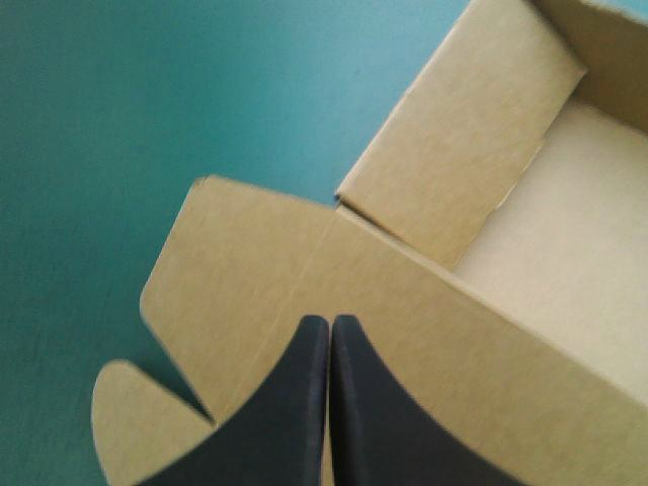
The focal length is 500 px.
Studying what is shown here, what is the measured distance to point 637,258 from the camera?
1.151ft

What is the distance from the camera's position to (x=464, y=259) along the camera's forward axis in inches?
14.54

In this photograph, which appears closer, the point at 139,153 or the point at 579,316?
the point at 579,316

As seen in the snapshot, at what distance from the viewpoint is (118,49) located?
48.8 cm

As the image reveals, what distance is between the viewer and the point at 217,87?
0.454m

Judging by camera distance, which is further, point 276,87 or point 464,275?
point 276,87

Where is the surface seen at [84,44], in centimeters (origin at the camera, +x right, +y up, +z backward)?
(-23.4, 17.3, -49.7)

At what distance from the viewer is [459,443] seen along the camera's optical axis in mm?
70

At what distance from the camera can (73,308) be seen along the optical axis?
416 millimetres

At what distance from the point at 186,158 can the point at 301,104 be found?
110 millimetres

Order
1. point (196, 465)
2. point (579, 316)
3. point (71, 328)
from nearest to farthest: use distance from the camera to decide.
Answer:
point (196, 465)
point (579, 316)
point (71, 328)

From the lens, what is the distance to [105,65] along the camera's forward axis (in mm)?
484

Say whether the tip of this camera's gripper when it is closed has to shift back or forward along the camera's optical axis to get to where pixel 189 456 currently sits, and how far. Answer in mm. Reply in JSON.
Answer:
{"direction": "back", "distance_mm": 56}

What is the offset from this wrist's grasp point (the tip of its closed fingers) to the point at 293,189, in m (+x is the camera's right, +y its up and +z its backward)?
(-0.026, 0.057, -0.290)

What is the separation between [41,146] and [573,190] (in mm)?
459

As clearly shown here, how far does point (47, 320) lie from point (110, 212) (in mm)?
102

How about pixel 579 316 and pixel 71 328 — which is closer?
pixel 579 316

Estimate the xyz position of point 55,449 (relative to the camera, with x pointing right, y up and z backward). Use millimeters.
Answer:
(-204, -175, -384)

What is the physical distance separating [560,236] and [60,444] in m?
0.404

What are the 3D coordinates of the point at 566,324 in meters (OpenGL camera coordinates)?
(0.167, -0.072, -0.345)

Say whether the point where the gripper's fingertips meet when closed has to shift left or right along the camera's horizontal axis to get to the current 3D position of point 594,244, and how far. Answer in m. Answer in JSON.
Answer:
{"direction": "right", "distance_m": 0.191}

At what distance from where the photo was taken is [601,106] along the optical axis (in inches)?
14.81

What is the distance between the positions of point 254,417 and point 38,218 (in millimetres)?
443

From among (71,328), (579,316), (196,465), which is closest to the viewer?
(196,465)

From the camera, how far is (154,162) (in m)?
0.443

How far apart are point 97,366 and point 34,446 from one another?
7.4cm

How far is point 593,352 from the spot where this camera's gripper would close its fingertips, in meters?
0.286
